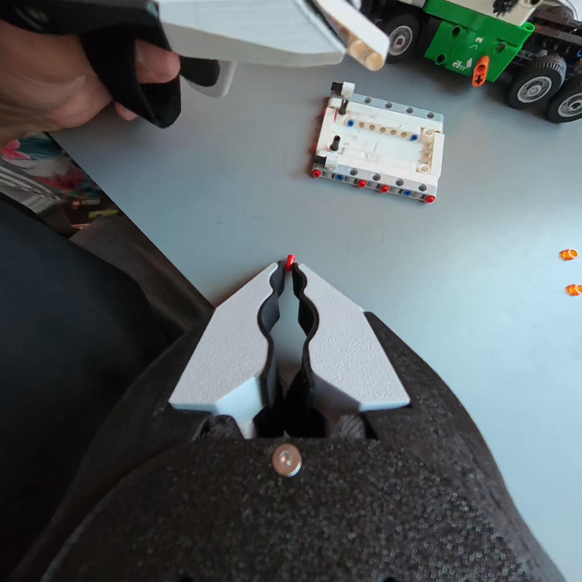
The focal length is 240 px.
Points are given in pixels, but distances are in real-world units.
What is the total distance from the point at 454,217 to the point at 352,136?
0.09 m

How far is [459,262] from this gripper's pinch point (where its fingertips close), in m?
0.11

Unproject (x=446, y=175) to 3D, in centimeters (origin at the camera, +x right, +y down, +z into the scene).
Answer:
(11.4, -8.5, 18.0)

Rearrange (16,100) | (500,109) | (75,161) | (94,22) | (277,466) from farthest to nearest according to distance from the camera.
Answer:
(500,109)
(75,161)
(16,100)
(94,22)
(277,466)

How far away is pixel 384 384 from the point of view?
2.70 inches

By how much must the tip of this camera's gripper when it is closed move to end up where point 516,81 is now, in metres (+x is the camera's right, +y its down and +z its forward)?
(0.170, -0.141, 0.031)

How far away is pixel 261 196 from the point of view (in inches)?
6.61

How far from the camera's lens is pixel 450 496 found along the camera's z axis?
0.146ft

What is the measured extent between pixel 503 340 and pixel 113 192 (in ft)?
0.88

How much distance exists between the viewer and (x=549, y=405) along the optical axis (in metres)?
0.14

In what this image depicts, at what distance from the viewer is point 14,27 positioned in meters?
0.09

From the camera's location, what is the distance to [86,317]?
14.8 centimetres

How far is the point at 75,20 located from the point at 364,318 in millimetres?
135

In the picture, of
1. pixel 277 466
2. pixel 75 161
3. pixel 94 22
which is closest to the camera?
pixel 277 466

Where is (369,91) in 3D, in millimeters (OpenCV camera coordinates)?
(62, -159, 194)

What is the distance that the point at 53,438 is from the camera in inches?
4.41

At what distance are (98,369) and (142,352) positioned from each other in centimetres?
3.0

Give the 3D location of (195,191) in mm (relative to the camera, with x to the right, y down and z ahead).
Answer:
(-65, -68, 166)

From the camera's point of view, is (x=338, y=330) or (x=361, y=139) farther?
(x=361, y=139)

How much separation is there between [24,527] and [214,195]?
0.18m

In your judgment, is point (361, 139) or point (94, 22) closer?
point (94, 22)

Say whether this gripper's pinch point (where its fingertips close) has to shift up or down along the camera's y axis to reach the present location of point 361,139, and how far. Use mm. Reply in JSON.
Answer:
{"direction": "up", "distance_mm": 98}

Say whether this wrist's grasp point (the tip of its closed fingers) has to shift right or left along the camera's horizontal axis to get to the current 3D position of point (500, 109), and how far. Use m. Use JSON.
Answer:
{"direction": "right", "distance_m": 0.170}

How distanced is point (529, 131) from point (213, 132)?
9.68 inches

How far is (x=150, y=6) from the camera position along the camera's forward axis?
0.243 feet

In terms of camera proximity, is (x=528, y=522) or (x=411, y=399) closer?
(x=411, y=399)

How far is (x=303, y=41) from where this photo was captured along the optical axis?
88 millimetres
